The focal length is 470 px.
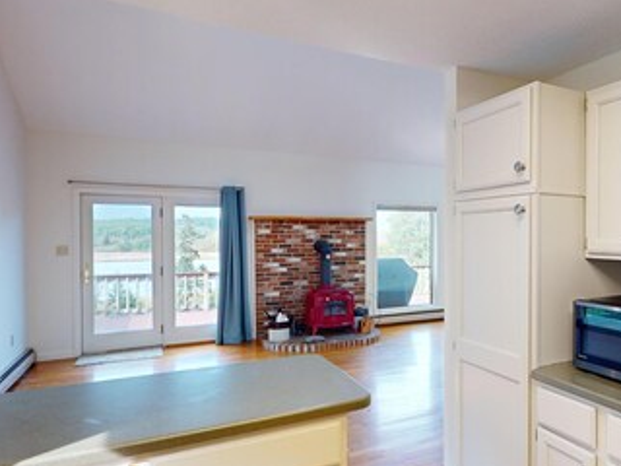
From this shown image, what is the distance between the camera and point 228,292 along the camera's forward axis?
20.7 ft

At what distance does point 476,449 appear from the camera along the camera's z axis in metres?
2.17

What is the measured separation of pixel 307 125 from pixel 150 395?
190 inches

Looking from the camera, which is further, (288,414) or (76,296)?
(76,296)

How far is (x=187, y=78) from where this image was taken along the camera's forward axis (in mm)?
5190

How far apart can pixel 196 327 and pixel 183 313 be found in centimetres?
24

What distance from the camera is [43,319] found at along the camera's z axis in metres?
5.99

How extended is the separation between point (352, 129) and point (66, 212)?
3.37 meters

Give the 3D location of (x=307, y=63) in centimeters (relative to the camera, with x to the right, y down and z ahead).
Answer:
(3, -170, 489)

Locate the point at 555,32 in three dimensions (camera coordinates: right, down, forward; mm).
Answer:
(1050, -863, 1851)

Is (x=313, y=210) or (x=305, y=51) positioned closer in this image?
(x=305, y=51)

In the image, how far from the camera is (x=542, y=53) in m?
2.06

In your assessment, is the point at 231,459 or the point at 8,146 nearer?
the point at 231,459

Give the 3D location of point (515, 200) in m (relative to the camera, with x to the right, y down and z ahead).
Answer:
(0.88, -0.14, 1.89)

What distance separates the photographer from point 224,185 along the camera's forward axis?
21.3 ft

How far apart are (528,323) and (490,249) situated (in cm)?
39

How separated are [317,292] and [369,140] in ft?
7.02

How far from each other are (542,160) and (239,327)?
5.05 metres

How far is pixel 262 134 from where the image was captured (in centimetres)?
621

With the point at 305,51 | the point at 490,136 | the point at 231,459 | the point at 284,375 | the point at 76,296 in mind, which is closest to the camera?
the point at 231,459

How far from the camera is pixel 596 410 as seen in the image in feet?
4.90

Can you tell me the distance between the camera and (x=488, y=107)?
2.05 meters

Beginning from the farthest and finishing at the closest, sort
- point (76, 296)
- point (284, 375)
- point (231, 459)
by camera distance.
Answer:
1. point (76, 296)
2. point (284, 375)
3. point (231, 459)
